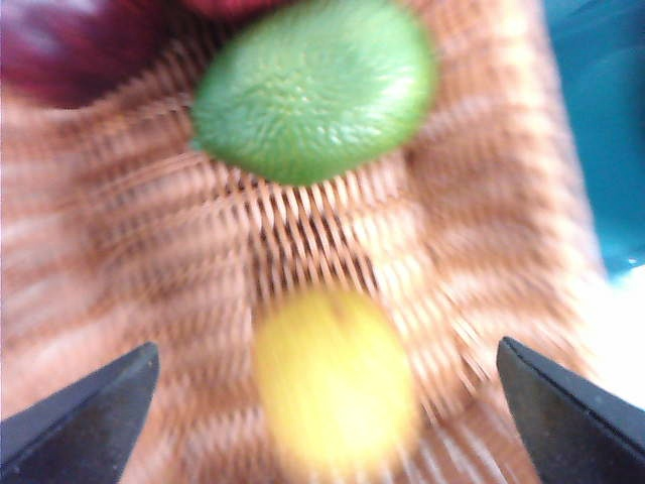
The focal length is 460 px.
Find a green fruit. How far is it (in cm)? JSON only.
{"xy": [313, 91], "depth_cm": 14.3}
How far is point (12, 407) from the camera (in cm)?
14.5
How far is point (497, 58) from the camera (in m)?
0.143
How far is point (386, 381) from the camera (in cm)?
16.1
